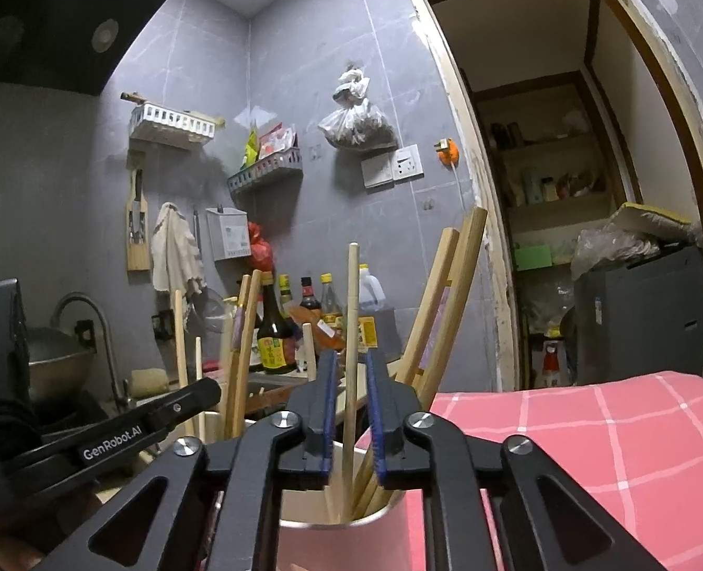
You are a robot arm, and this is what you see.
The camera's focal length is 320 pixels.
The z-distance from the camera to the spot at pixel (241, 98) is 1088 mm.
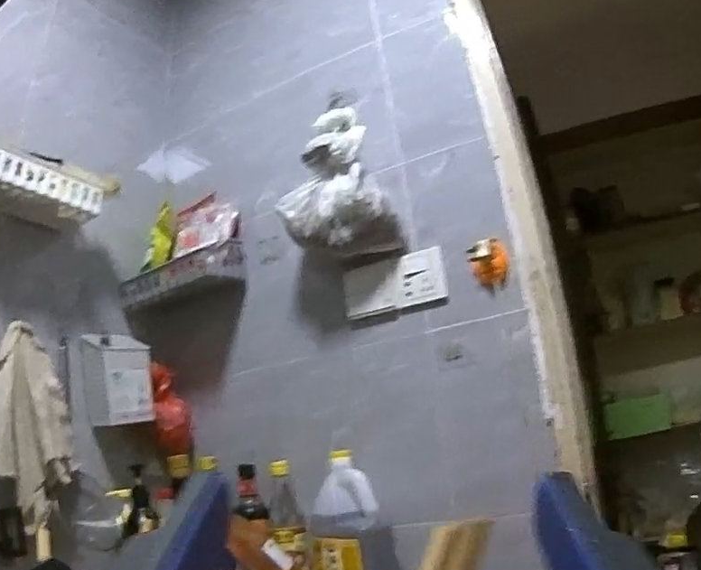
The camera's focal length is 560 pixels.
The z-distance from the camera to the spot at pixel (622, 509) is 1709 mm.
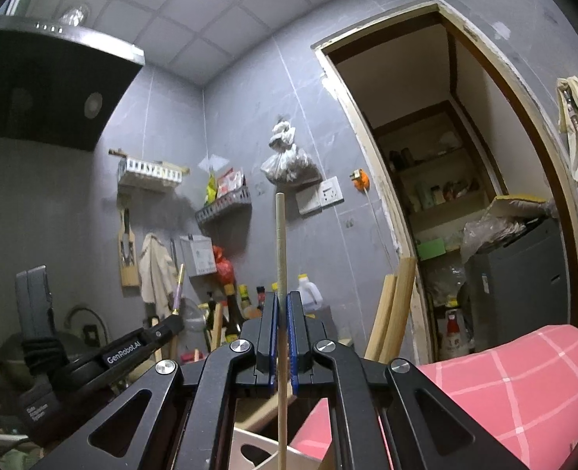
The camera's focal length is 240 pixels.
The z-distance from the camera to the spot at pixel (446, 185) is 1680 mm.
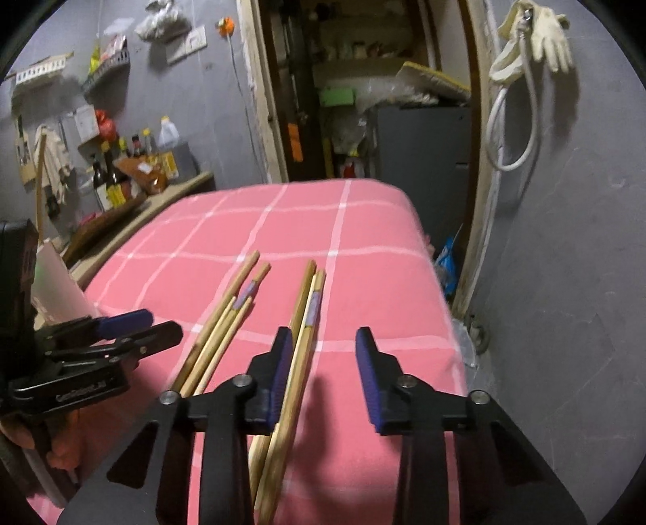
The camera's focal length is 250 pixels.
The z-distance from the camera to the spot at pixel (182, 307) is 222 mm.
